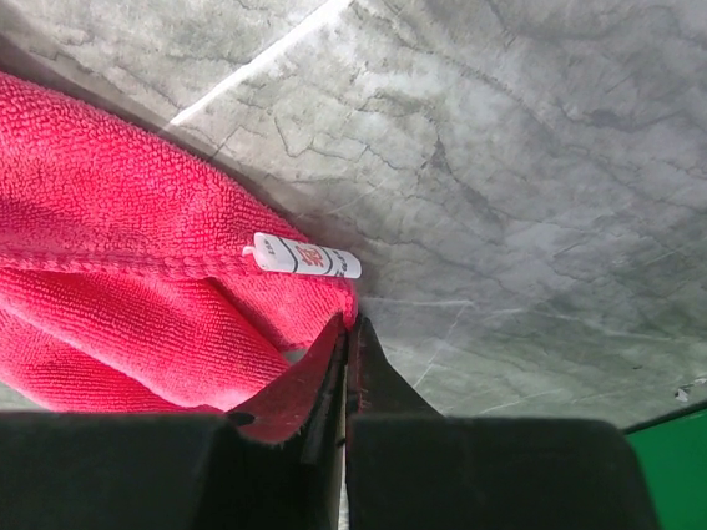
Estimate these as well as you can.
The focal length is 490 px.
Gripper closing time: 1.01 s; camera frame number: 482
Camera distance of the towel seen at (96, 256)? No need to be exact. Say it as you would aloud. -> one hundred seventeen millimetres
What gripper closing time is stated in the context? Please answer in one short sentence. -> The stated gripper closing time is 1.01 s.
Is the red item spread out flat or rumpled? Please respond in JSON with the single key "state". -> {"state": "rumpled"}
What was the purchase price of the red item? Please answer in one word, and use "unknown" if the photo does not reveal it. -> Unknown
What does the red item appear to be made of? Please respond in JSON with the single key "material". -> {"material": "terry fabric"}
